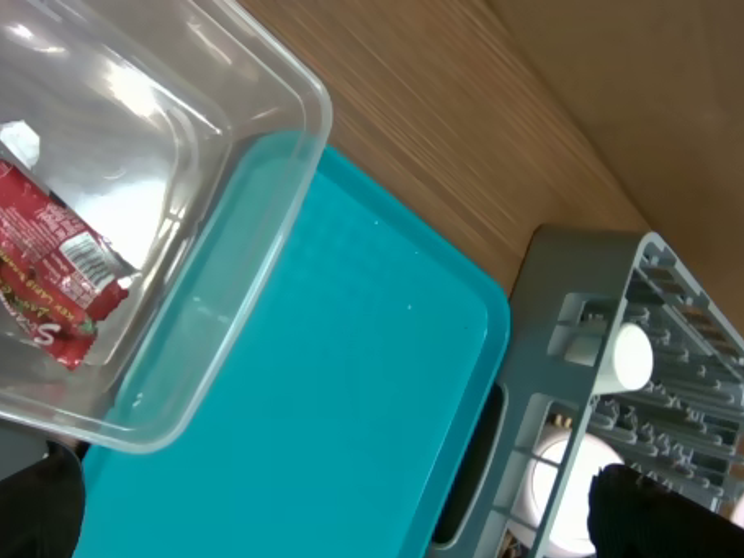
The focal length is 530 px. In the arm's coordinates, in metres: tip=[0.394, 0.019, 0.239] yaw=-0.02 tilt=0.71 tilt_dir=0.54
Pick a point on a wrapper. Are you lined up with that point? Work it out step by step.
Wrapper: at (18, 246)
Where the gripper would land if lowered straight down: (86, 324)
Gap right in the picture ≈ -0.030 m
Gap up in the picture ≈ 0.039 m
Picture right, in the arm's axes = (cos(yaw), sin(yaw)) = (cos(-0.02), sin(-0.02)) = (1.000, -0.020)
Picture up, in the arm's axes = (-sin(yaw), cos(yaw)) = (0.020, 1.000)
Move = gap right · picture right + gap up · picture up = -0.030 · (1.000, -0.020) + 0.039 · (0.020, 1.000) = (-0.029, 0.040) m
Target = tip + move = (0.394, 0.019) + (-0.029, 0.040) = (0.365, 0.059) m
Length of the move = √((-0.029)² + 0.040²) = 0.049 m
Lined up (within 0.02 m)? 0.049 ≥ 0.02, so no
